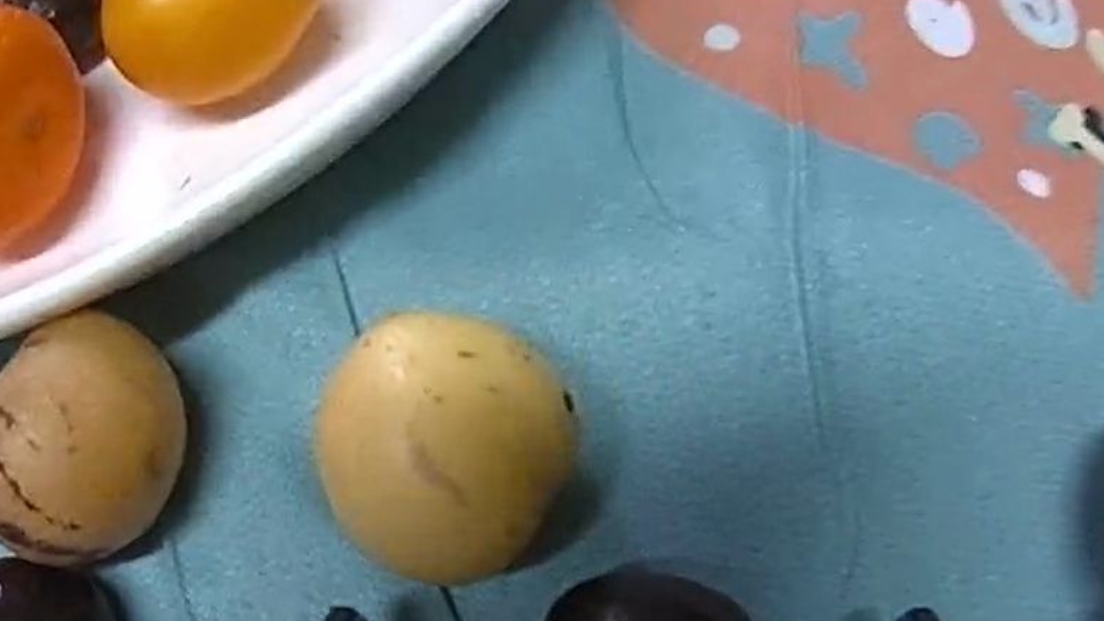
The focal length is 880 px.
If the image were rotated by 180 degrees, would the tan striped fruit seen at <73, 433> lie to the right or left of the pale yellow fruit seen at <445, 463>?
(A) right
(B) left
A
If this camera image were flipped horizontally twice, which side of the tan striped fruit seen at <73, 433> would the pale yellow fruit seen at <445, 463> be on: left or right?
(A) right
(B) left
A
